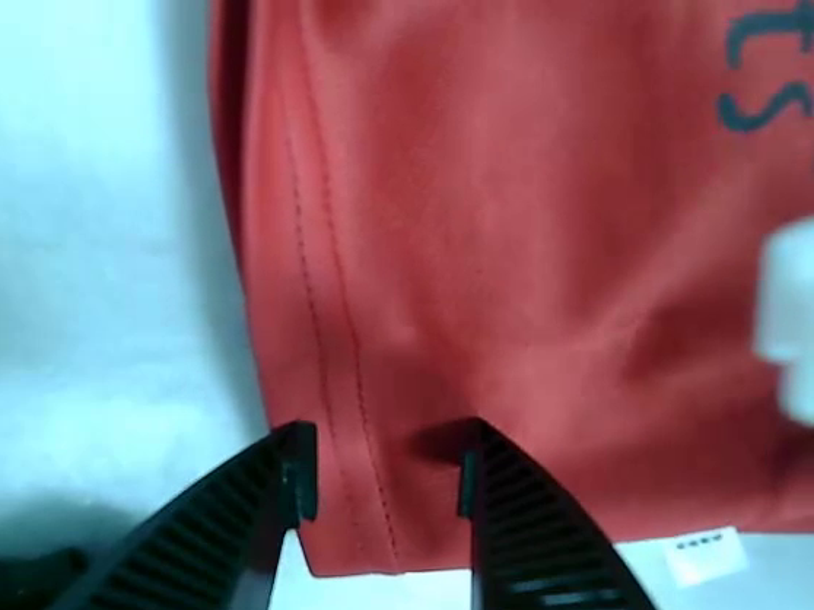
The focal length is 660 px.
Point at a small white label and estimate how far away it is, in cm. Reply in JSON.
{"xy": [703, 553], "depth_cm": 15.6}
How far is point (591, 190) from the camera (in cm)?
11.7
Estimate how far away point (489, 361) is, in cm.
12.8
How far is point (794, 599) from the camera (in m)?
0.16
